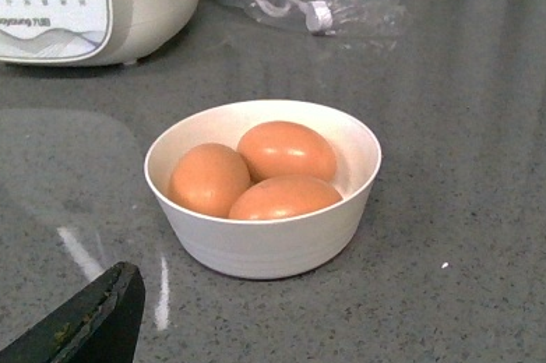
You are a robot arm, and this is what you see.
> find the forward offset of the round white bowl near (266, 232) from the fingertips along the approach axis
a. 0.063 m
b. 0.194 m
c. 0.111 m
c.
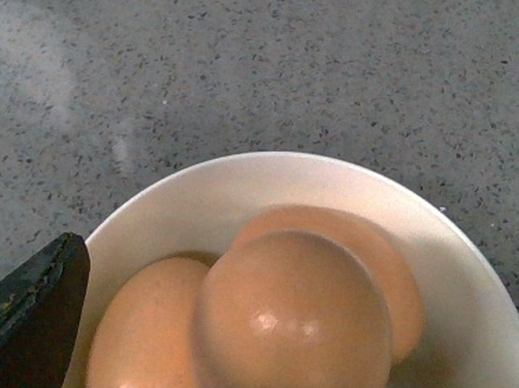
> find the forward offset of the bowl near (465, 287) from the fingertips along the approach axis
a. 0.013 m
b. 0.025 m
b.
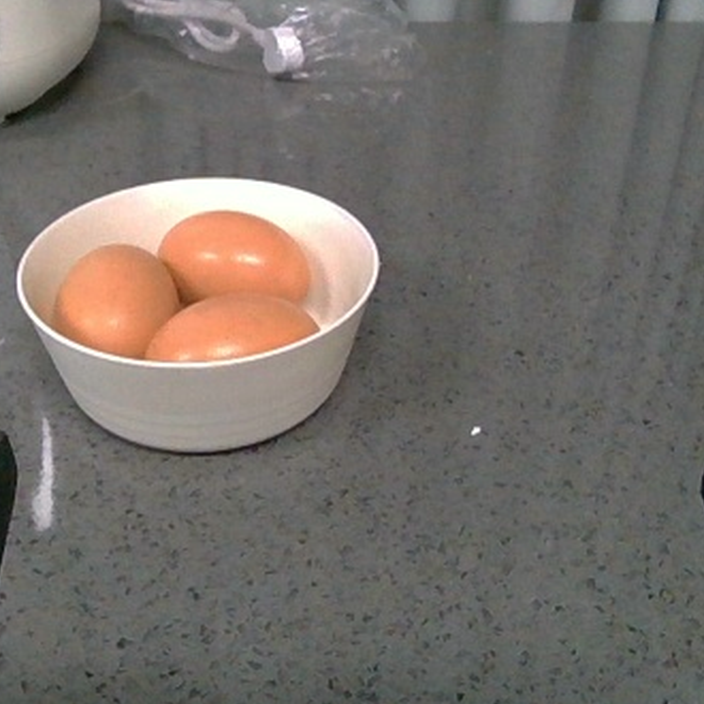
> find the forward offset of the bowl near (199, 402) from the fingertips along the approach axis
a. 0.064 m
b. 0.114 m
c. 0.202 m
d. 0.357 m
b.
